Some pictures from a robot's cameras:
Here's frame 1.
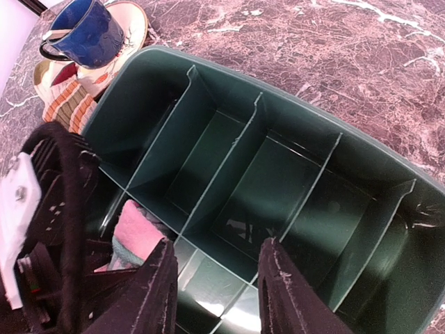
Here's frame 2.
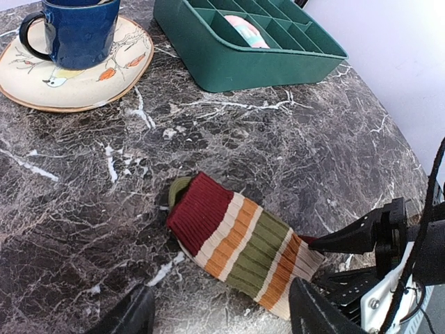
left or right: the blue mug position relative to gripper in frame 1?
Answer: left
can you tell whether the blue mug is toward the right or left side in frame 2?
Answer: left
